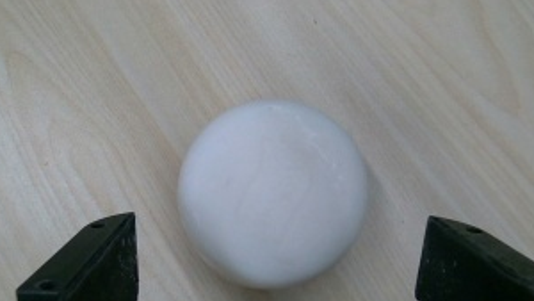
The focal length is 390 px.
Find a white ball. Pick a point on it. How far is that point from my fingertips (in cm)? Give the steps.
Where the fingertips would meet: pixel (270, 228), depth ≈ 11.2 cm
White ball: pixel (273, 193), depth ≈ 12.6 cm
Ahead = object depth − fingertip depth = 12.6 − 11.2 = 1.4 cm
Right of the fingertips ≈ 0.2 cm
Down from the fingertips ≈ -1.1 cm
Total distance = √(ahead² + right² + down²) = √(1.4² + 0.2² + (-1.1)²) = 1.8 cm
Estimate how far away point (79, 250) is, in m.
0.077
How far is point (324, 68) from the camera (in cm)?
16.6
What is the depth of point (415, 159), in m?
0.163
